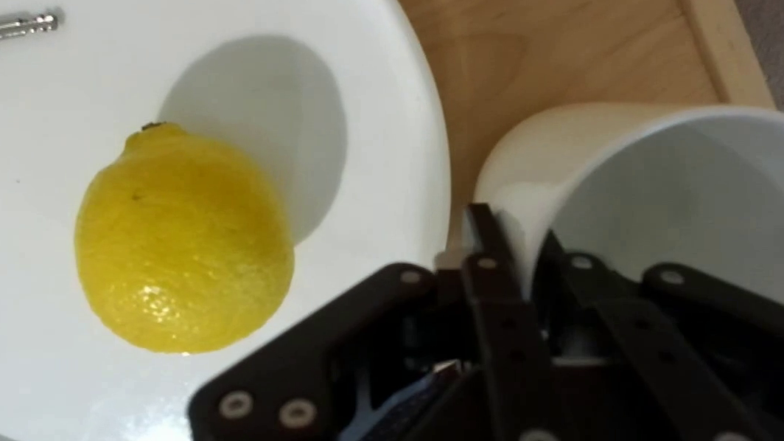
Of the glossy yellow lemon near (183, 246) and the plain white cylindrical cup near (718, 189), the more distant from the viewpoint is the plain white cylindrical cup.
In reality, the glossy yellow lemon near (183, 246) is 6.5 cm wide.
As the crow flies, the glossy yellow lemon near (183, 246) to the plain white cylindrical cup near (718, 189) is 17.3 cm.
